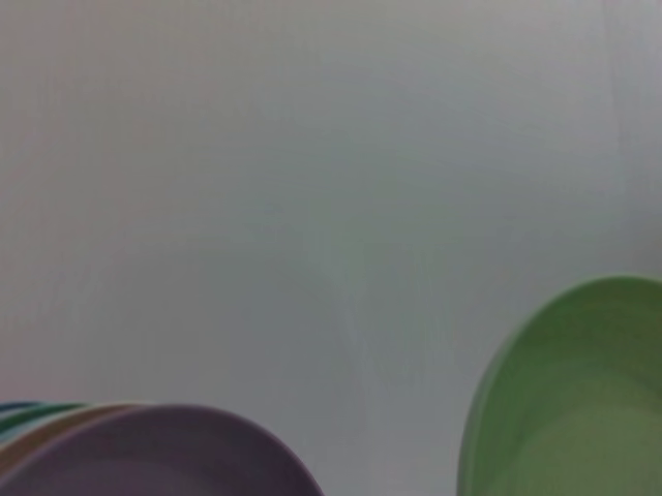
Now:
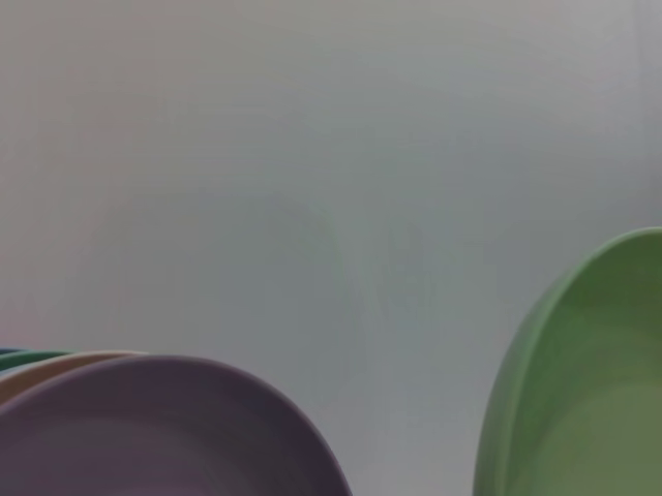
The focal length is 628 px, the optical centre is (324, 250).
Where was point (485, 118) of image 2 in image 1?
[465, 176]
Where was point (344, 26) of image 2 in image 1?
[332, 99]
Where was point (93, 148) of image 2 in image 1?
[106, 216]
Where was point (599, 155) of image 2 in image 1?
[575, 206]
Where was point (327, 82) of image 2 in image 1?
[317, 149]
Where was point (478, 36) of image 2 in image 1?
[456, 102]
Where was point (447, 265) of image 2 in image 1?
[433, 313]
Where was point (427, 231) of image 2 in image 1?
[414, 282]
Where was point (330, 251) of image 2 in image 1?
[323, 303]
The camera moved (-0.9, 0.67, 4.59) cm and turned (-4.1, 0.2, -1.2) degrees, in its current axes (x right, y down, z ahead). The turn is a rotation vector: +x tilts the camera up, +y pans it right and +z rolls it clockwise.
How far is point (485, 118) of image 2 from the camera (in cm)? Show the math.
Same point in image 1: (465, 176)
Lens distortion: small
With the camera's turn undone = (465, 176) rotated by (4.1, -0.2, 1.2) degrees = (466, 133)
Shift in x = 466 - 485 = -19 px
Pixels from centre = 466 - 324 = 142 px
Depth = (focal length * move right - pixels from centre * move ahead) / shift = (628 * (-0.9) - 142 * 4.59) / (-19) = (-565.2 - 651.78) / (-19) = -1216.98 / (-19) = 64.1 cm
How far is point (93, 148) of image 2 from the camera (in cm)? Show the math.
Same point in image 1: (106, 216)
Lens distortion: small
With the camera's turn undone = (106, 216) rotated by (4.1, -0.2, 1.2) degrees = (103, 166)
Shift in y = 166 - 148 = 18 px
Pixels from centre = 166 - 250 = -84 px
Depth = (focal length * move down - pixels from centre * move ahead) / shift = (628 * 0.67 - (-84) * 4.59) / 18 = (420.76 - (-385.56)) / 18 = 806.32 / 18 = 44.8 cm
